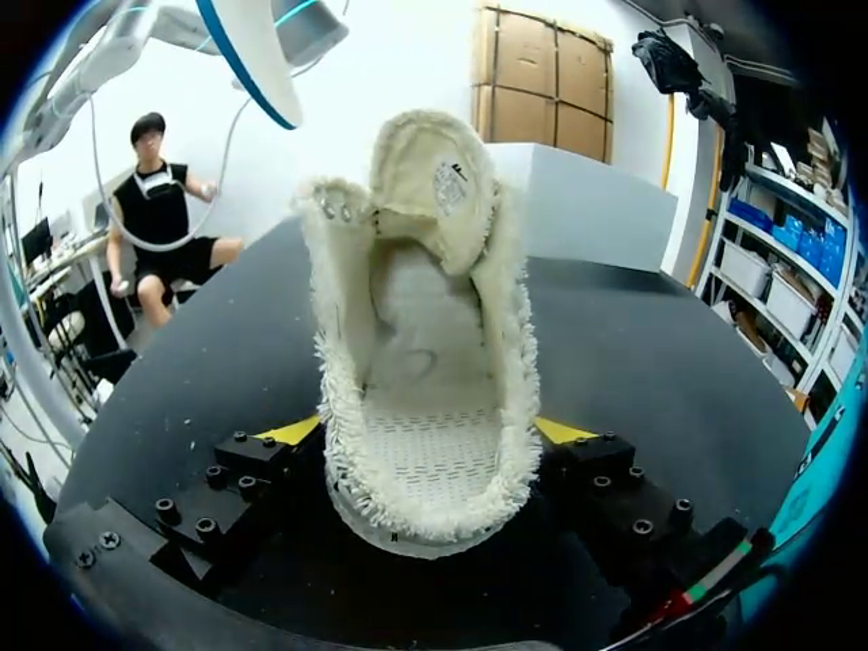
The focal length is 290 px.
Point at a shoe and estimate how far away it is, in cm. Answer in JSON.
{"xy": [427, 393], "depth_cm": 12.1}
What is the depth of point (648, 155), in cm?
105.7
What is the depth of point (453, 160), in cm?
12.8
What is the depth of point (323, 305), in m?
0.098
